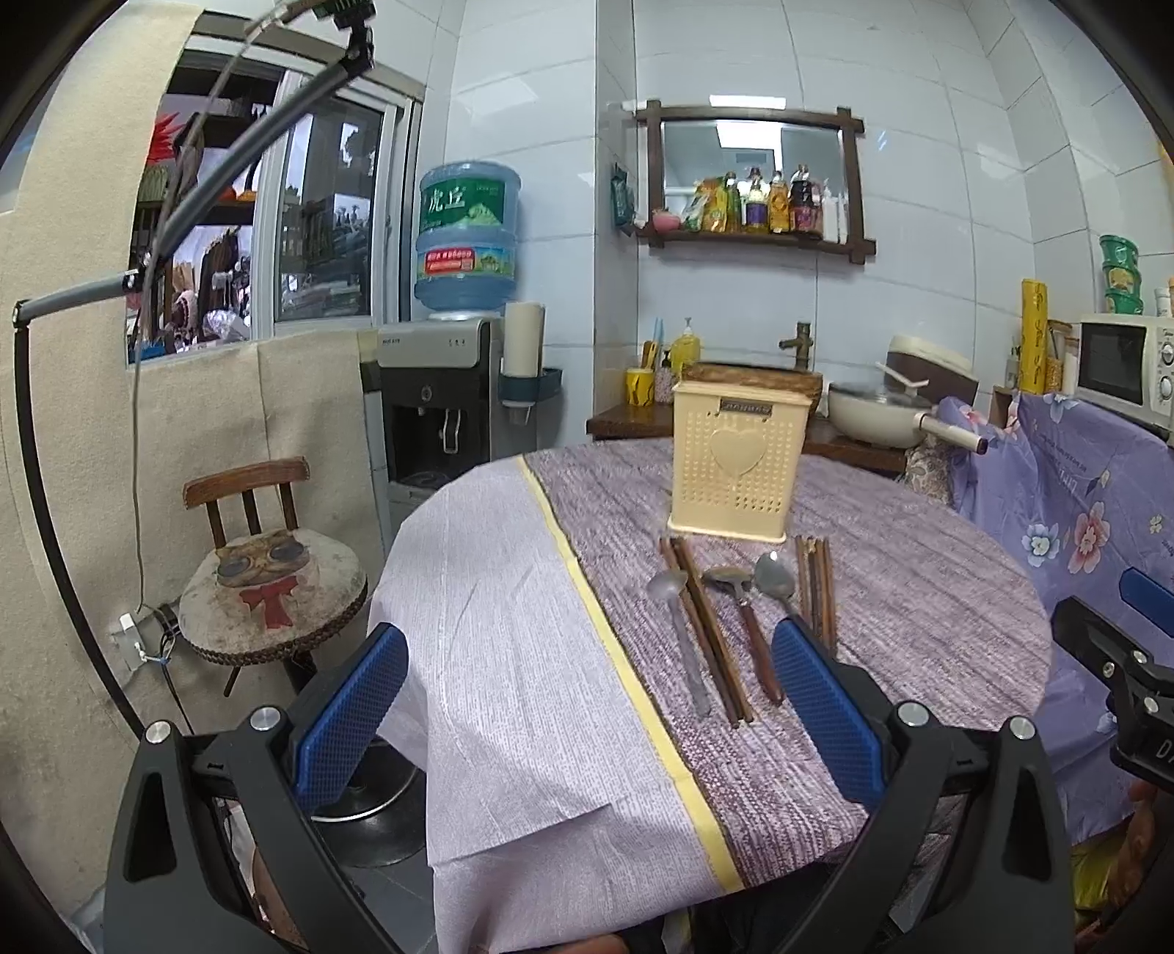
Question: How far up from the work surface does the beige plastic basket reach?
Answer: about 149 millimeters

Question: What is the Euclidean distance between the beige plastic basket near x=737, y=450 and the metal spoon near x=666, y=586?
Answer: about 162 millimeters

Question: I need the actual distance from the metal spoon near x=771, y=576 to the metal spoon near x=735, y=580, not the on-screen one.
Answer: about 37 millimeters

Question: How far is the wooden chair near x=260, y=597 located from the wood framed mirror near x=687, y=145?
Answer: about 1661 millimeters

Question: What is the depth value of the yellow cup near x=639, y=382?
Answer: about 1302 millimeters

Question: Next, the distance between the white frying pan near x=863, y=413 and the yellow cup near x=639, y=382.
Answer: about 658 millimeters

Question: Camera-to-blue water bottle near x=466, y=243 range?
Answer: about 887 millimeters

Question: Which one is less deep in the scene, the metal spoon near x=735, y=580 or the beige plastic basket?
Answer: the metal spoon

